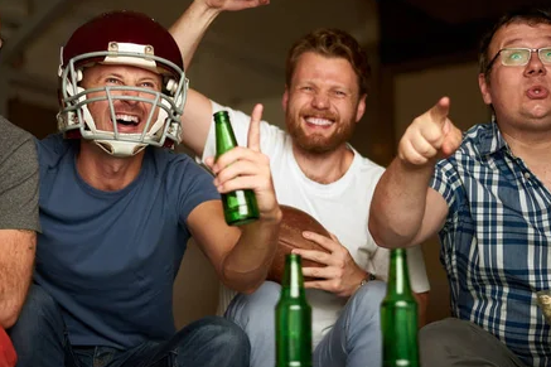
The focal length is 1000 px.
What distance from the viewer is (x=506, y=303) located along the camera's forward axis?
2.42 meters

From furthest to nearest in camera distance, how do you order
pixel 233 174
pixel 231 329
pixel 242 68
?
pixel 242 68
pixel 231 329
pixel 233 174

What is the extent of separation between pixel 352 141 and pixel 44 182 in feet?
17.7

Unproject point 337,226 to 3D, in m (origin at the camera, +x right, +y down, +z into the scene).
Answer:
(0.17, 0.11, 2.68)

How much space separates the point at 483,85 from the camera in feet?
8.69

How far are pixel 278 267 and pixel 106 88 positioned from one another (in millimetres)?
631

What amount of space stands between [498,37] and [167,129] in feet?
3.10

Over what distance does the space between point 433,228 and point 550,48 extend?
56 centimetres

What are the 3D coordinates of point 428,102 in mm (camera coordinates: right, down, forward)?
(1130, -598, 7446)

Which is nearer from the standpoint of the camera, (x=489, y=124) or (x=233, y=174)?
(x=233, y=174)

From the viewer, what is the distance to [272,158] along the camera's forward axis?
282 centimetres

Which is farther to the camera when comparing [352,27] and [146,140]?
[352,27]

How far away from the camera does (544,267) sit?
241 cm

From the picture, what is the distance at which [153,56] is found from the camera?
7.39 ft

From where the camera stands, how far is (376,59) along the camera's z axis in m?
7.78

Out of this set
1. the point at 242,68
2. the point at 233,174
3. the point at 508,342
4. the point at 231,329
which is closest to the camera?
the point at 233,174

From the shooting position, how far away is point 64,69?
2283 mm

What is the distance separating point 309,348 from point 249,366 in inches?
20.5

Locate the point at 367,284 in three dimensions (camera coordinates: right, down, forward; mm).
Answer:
(200, 220, 2185)

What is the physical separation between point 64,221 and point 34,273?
14 centimetres

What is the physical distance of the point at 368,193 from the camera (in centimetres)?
276

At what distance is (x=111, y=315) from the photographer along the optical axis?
7.38ft

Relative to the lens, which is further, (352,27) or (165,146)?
(352,27)
